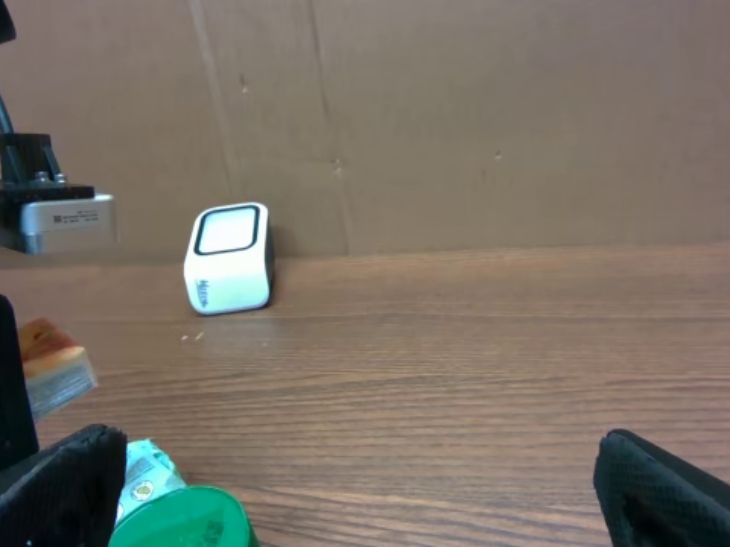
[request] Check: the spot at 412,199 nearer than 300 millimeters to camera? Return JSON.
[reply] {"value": false}
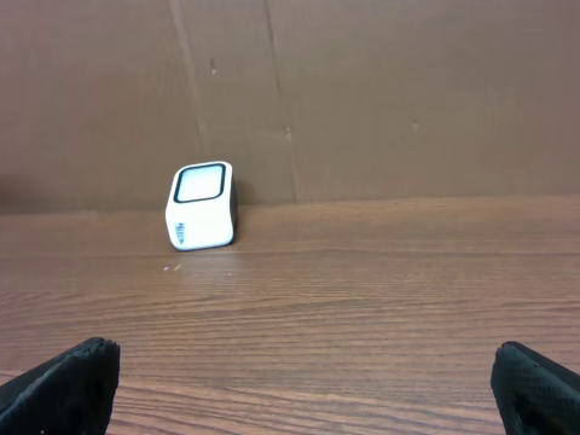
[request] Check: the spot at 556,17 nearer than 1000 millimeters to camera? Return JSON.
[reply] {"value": true}
